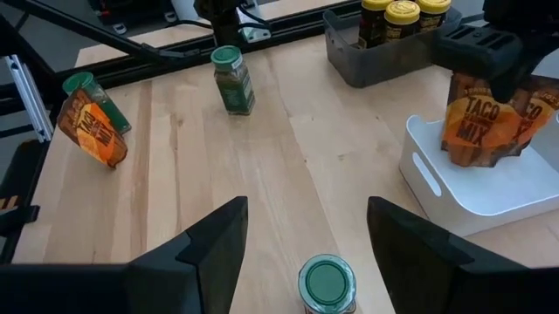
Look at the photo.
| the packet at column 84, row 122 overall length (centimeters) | 11.7 |
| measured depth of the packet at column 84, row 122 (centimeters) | 40.0 |
